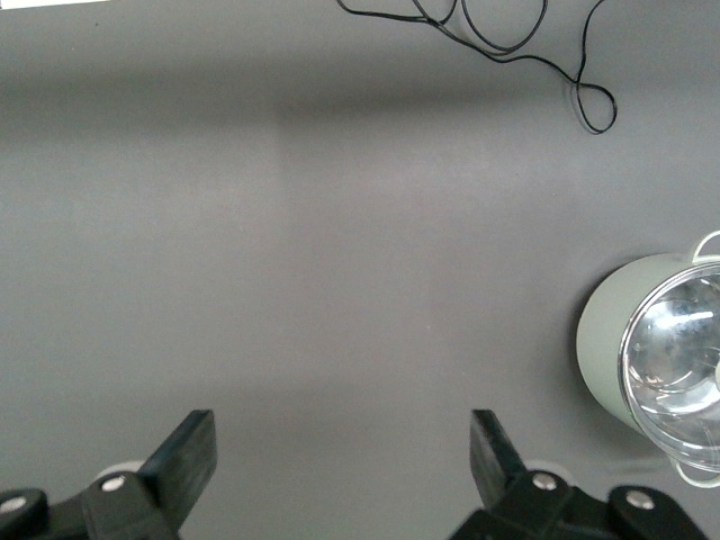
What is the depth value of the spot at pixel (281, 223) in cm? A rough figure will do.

63 centimetres.

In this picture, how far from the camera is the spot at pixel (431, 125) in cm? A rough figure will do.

62 centimetres.

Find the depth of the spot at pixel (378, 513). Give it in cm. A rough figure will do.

66 centimetres.

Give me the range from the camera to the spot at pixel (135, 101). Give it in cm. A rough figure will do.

63 centimetres.

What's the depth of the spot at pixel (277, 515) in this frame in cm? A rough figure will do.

67 centimetres.

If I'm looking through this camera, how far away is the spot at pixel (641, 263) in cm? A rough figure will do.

58 centimetres.

